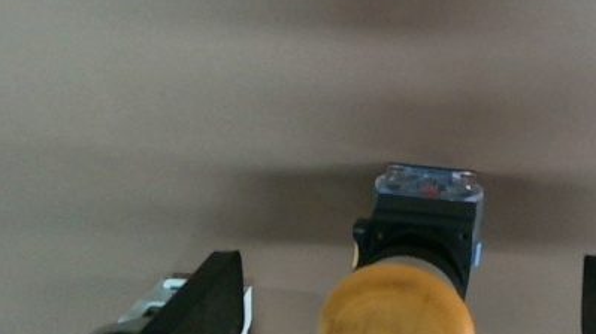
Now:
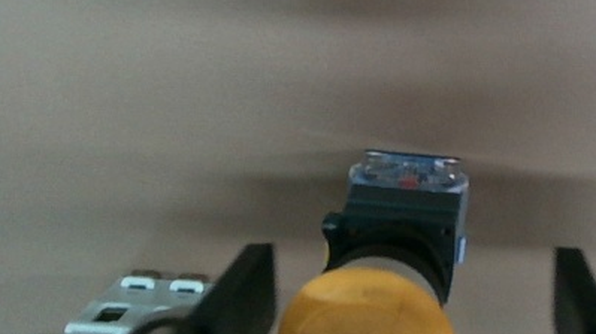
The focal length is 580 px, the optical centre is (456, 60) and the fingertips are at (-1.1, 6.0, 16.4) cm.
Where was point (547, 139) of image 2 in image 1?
[557, 152]
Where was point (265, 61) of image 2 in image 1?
[293, 78]
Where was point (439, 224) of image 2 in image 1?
[458, 229]
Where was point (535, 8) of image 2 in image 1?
[543, 32]
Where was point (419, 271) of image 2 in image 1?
[441, 269]
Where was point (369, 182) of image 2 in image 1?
[393, 192]
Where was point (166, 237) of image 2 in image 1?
[205, 243]
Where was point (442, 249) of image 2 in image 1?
[461, 252]
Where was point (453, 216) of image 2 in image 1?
[470, 223]
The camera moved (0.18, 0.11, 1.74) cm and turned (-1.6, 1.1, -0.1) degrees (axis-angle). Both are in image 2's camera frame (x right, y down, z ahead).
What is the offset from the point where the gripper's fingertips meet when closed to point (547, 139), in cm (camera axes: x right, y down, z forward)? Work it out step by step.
Match in image 1: (557, 152)
Lens distortion: small
Without the rotation = (557, 152) rotated by (1.6, -1.1, 0.1) degrees = (545, 135)
Shift in y = 135 - 139 = -4 px, too small to triangulate
Depth ~ 19.1 cm
Right of the camera = (x - centre x) * depth / focal length = (547 - 456) * 19.1 / 580 = 3.0 cm
Down from the camera = (y - centre y) * depth / focal length = (139 - 60) * 19.1 / 580 = 2.6 cm
From the fingertips = (right, down, depth) - fingertips = (3.0, 2.6, 19.1) - (-1.1, 6.0, 16.4) = (4.1, -3.4, 2.7) cm
Is that point where the fingertips would close? no
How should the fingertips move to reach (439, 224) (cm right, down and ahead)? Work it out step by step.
Match in image 1: (458, 229)
Lens distortion: small
Without the rotation = (458, 229) rotated by (1.6, -1.1, 0.1) degrees = (447, 212)
Shift in y = 212 - 224 = -12 px
Pixels from centre = 212 - 60 = 152 px
Depth = (focal length * move down - pixels from centre * move ahead) / shift = (580 * 0.11 - 152 * 1.74) / (-12) = (63.8 - 264.48) / (-12) = -200.68 / (-12) = 16.7 cm
Right of the camera = (x - centre x) * depth / focal length = (439 - 456) * 16.7 / 580 = -0.5 cm
Down from the camera = (y - centre y) * depth / focal length = (224 - 60) * 16.7 / 580 = 4.7 cm
From the fingertips = (right, down, depth) - fingertips = (-0.5, 4.7, 16.7) - (-1.1, 6.0, 16.4) = (0.6, -1.3, 0.3) cm
Is that point where the fingertips would close? maybe
